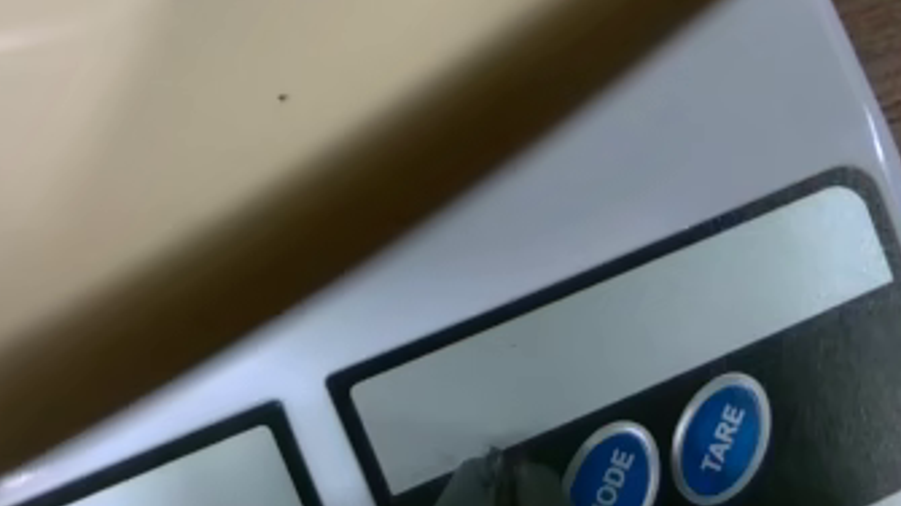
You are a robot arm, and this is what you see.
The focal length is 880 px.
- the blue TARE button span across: 0.011 meters
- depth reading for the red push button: Not visible
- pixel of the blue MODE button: (614, 483)
